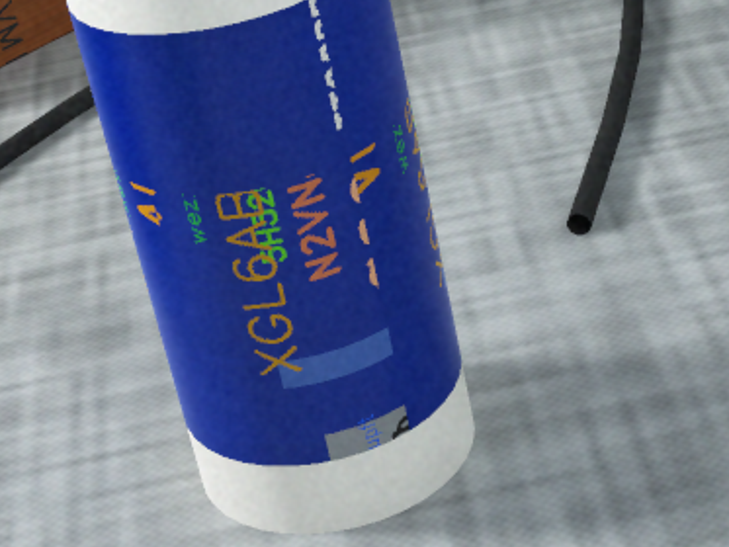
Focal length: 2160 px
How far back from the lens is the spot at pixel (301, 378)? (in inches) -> Approximately 14.3 inches.
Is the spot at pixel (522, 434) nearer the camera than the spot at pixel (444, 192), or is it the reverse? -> Closer: the spot at pixel (522, 434)
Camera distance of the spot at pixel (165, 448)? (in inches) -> Somewhere near 16.3 inches.
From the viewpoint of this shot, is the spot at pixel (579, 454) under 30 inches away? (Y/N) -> Y
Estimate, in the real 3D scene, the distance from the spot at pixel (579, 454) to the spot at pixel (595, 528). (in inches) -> It comes to 0.9 inches.
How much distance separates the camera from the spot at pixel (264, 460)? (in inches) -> Around 14.7 inches.
